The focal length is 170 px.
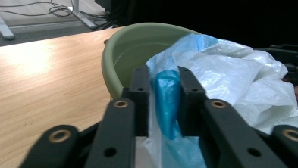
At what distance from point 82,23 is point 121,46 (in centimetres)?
189.2

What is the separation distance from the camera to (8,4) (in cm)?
168.1

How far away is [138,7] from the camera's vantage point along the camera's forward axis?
1573 mm

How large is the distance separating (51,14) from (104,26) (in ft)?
1.813

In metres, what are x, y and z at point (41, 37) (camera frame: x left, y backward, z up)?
(0.956, -1.461, 0.414)

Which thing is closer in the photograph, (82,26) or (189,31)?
(189,31)

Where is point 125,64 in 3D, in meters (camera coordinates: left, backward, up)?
(0.032, -0.227, 0.028)

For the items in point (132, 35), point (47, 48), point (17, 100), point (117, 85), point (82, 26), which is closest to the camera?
point (117, 85)

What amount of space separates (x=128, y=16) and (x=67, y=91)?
57.91 inches

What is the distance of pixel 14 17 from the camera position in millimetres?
1559

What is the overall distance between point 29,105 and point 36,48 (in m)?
0.192

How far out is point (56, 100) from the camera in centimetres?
33.0

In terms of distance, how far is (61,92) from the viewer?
34.8 cm

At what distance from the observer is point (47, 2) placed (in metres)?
1.955

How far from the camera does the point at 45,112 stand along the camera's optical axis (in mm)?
304

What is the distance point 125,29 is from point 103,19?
2034 mm

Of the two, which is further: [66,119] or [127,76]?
[66,119]

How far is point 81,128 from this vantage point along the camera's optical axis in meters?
0.301

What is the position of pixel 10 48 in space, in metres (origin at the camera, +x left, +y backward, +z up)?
(0.335, -0.398, 0.085)

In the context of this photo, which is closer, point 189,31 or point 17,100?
point 189,31

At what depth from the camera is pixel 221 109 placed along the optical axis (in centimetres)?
7.0

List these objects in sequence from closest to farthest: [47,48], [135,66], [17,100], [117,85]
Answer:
[117,85]
[135,66]
[17,100]
[47,48]

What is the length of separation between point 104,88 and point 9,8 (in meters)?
1.935
